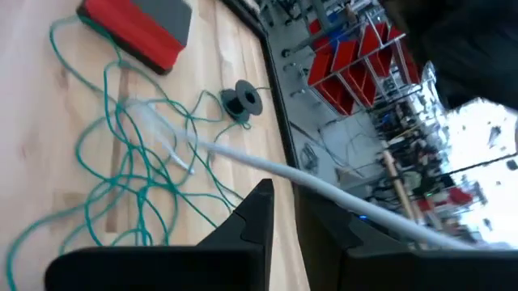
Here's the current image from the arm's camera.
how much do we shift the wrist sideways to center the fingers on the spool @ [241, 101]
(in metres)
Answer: 0.042 m left or so.
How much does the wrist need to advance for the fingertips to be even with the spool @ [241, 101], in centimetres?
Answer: Around 32.8 cm to go.
